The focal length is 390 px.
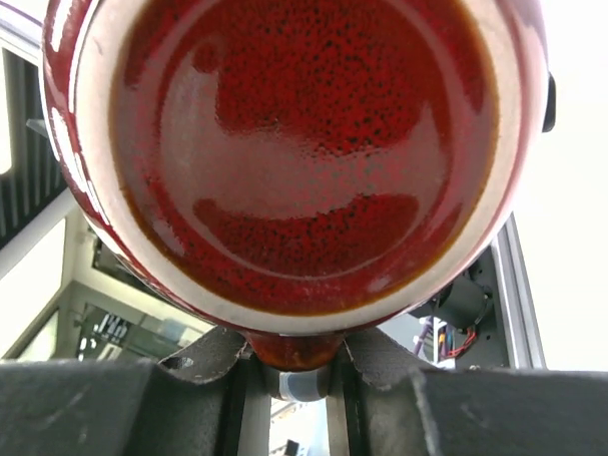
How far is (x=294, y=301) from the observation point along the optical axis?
8.0 cm

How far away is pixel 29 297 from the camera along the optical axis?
3.531 meters

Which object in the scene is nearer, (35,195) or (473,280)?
(473,280)

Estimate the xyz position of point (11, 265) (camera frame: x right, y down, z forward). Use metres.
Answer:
(-2.323, 0.295, 3.118)

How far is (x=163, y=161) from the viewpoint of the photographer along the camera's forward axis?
0.073m

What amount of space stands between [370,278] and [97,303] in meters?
4.533

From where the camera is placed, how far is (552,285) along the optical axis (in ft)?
1.349

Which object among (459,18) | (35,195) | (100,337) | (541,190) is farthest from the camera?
(100,337)

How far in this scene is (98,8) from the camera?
0.061 meters

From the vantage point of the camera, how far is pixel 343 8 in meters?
0.066

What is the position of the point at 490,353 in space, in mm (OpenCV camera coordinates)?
(209, 141, 433)

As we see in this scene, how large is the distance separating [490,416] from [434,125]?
56 millimetres

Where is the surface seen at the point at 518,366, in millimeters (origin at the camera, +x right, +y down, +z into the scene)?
(217, 140, 389)

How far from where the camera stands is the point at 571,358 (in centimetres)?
35.1

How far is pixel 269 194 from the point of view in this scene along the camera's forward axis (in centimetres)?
7.6

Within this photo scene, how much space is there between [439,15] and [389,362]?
0.062 meters

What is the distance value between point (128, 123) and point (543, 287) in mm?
465

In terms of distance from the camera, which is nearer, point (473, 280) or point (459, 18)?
point (459, 18)

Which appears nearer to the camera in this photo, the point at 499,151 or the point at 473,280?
the point at 499,151

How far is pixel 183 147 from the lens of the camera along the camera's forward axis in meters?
0.073

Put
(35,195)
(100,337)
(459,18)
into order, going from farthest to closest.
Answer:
1. (100,337)
2. (35,195)
3. (459,18)

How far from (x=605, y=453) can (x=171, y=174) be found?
71mm

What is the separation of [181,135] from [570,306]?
16.93 inches
